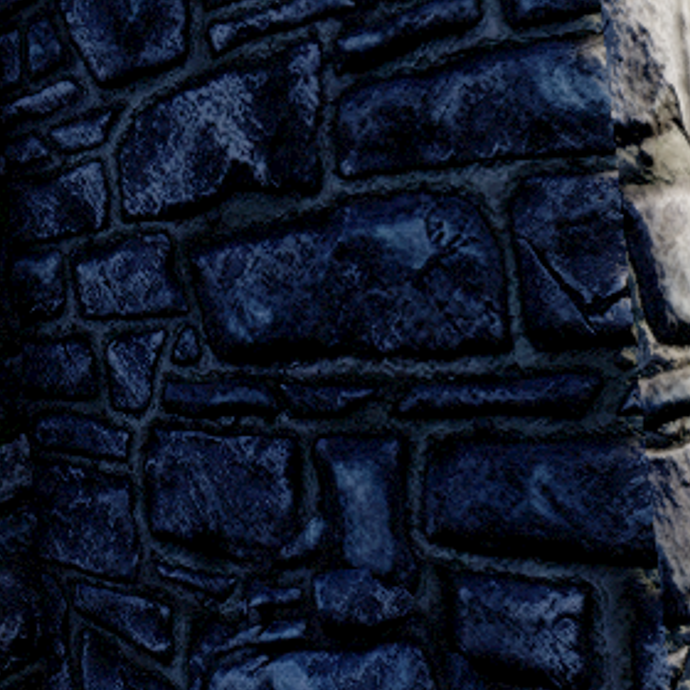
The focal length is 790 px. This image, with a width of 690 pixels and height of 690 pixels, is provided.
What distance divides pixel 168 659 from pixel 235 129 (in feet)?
7.76

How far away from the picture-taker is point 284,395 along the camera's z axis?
3.12m

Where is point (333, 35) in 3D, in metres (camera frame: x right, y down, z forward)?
(-0.05, -1.13, 2.83)

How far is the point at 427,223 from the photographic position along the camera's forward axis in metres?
2.74

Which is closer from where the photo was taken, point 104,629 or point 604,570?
point 604,570

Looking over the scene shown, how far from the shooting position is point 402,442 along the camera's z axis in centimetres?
288

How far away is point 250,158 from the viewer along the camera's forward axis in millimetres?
3073

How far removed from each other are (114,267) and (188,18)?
1.16m

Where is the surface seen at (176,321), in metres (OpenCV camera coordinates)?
(-0.75, -0.11, 3.36)

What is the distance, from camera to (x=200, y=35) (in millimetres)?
3128

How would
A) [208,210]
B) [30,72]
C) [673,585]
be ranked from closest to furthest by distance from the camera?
1. [673,585]
2. [208,210]
3. [30,72]

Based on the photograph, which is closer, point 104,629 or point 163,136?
point 163,136

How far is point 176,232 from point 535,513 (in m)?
1.75

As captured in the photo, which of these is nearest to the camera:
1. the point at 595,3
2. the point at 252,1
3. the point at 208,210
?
the point at 595,3

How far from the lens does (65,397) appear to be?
3795 millimetres

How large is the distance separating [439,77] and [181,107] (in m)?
1.15

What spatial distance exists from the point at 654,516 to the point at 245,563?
1.52 m

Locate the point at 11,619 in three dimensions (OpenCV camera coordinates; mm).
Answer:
(-1706, 1398, 3873)

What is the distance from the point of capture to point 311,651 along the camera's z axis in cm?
305

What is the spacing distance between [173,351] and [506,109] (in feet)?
5.49

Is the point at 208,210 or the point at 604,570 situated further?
the point at 208,210

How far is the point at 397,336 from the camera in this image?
9.33ft

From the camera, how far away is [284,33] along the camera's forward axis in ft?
9.61
